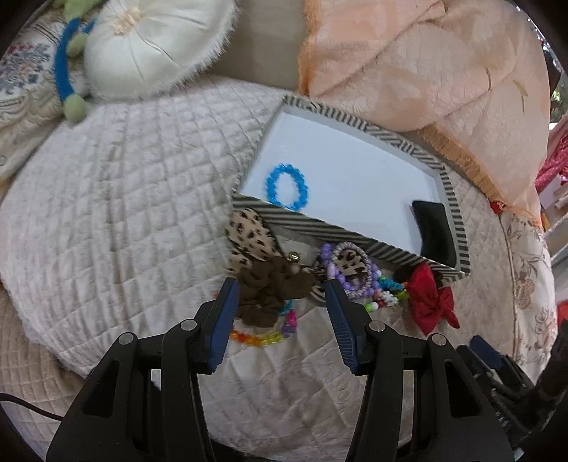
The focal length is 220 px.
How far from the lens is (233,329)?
0.17 metres

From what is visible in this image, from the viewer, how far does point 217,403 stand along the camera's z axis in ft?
0.47

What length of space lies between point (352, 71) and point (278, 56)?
0.558ft

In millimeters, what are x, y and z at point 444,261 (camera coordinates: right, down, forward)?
(208, 35, 222)

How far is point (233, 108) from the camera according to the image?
1.081ft

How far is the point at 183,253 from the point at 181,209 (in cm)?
5.3

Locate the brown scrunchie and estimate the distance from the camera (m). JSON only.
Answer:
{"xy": [269, 288], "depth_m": 0.169}

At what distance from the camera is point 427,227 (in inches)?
10.19

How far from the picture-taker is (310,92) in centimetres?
38.7

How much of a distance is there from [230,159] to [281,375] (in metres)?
0.25

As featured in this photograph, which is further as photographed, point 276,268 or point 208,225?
point 208,225

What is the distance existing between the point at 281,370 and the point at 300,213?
5.65 inches

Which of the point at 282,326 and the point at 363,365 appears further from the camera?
the point at 282,326

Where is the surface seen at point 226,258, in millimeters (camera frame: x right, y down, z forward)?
(-52, 24, 205)

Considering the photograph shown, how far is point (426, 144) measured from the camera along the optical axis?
387mm

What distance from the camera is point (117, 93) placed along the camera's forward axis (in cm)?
28.0

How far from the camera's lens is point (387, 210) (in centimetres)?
27.7

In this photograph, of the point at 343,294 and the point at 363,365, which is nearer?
the point at 363,365
